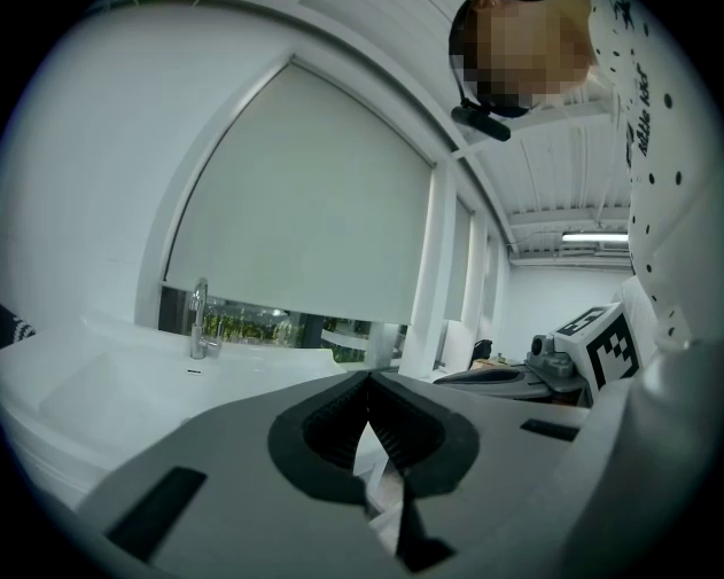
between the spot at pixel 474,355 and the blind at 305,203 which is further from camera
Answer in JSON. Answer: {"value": "spot at pixel 474,355"}
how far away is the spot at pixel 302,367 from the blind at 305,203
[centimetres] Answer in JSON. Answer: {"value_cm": 74.5}
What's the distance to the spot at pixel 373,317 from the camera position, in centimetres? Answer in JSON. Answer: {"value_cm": 110.1}
